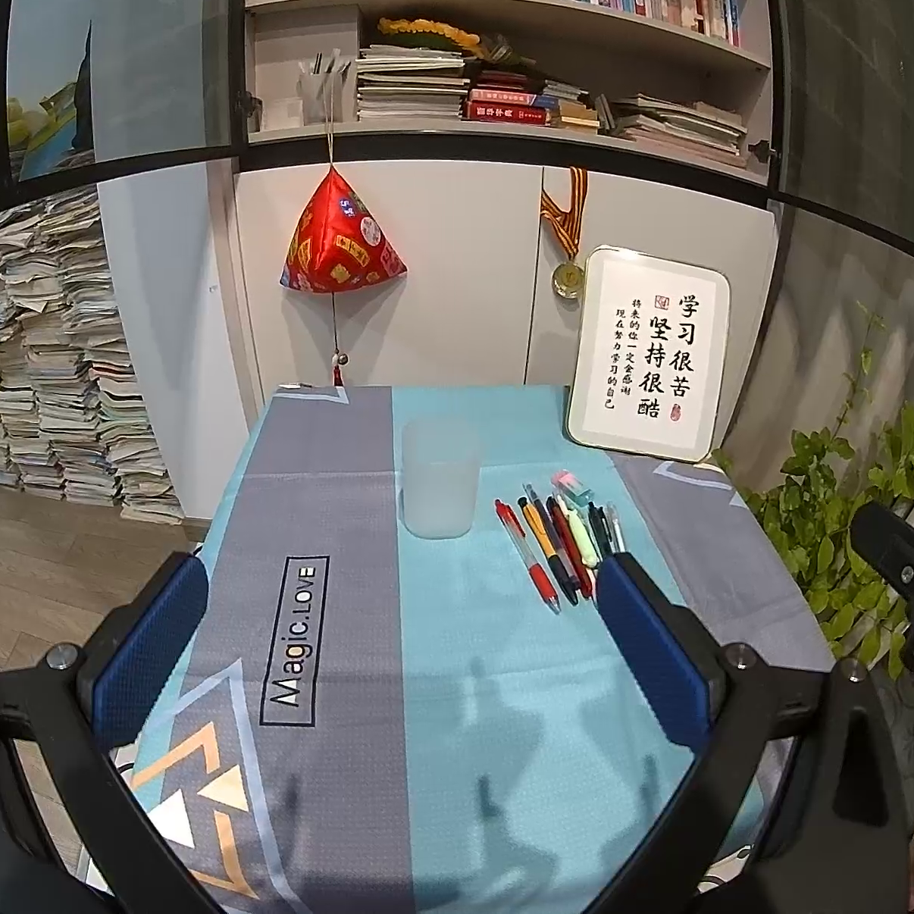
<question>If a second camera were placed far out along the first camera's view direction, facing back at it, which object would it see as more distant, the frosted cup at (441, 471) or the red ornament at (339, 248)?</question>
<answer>The frosted cup</answer>
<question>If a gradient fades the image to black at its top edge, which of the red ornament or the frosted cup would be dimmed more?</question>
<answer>The red ornament</answer>
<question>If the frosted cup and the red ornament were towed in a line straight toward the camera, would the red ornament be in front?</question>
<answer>No</answer>
